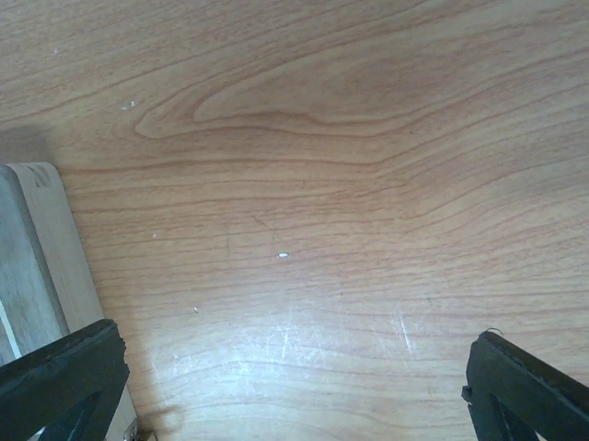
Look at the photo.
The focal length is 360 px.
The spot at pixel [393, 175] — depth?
14.2 cm
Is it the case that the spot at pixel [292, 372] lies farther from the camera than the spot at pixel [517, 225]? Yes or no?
yes
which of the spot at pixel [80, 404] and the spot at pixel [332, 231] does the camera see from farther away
the spot at pixel [332, 231]
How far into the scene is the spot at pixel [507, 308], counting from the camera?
14.8 cm
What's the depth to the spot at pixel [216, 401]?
17.3 cm
